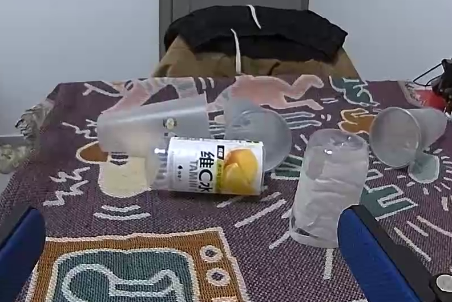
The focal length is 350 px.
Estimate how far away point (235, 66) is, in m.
0.914
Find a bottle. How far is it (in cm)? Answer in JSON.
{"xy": [181, 165], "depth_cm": 37.2}
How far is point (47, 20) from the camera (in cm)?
177.5
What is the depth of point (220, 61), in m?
0.923
